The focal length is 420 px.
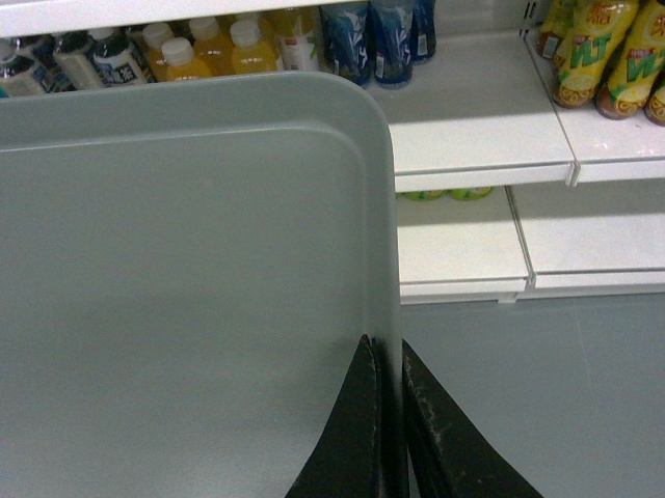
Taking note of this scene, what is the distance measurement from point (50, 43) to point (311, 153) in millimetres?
717

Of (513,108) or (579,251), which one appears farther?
(579,251)

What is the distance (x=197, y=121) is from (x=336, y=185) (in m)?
0.060

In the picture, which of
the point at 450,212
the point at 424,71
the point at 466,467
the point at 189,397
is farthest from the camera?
the point at 450,212

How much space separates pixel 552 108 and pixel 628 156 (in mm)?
147

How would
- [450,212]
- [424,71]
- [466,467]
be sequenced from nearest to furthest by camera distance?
[466,467], [424,71], [450,212]

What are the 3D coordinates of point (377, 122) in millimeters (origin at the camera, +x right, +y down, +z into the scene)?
(12, -43, 135)

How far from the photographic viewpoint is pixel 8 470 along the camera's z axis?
4.01 inches

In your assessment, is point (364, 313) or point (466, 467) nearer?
point (466, 467)

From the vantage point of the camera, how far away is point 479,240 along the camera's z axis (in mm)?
879

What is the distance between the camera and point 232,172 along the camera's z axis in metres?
0.137

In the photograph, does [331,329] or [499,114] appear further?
[499,114]

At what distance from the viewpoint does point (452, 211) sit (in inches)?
36.43

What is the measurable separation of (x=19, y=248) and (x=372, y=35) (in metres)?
0.709

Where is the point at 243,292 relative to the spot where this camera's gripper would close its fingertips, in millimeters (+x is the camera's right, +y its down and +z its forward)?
(-36, -12, 13)

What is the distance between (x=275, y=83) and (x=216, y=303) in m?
0.081

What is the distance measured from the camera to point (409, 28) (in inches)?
27.08

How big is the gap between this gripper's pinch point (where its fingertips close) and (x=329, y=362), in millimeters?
12

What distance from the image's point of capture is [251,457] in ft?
0.309

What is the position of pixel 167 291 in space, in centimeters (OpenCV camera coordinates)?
(-5.0, 1.1, 11.9)

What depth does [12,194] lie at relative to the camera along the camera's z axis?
5.84 inches

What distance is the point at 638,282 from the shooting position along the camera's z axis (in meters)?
0.800

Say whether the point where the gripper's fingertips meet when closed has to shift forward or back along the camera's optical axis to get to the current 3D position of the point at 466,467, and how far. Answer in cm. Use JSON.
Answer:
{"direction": "back", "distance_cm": 4.0}

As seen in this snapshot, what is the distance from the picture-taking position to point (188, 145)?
0.488 feet

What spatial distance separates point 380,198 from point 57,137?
0.428 feet

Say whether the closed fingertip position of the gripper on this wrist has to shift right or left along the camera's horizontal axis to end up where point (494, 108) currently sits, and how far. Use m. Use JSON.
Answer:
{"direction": "right", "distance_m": 0.257}

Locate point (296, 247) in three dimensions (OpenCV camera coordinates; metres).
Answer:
(-0.013, -0.002, 0.119)
